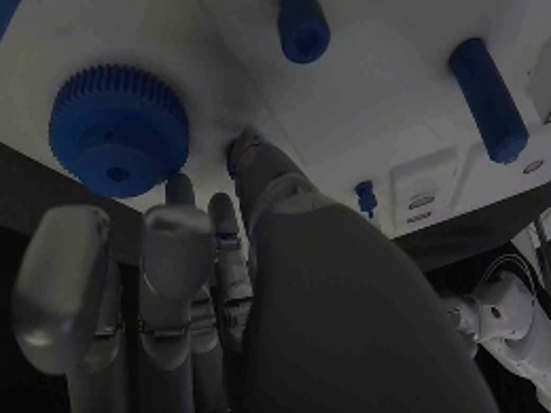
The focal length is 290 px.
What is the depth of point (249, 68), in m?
0.088
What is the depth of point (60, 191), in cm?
14.1
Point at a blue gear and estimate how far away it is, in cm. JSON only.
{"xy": [115, 123], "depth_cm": 9.2}
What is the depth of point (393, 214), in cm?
26.1
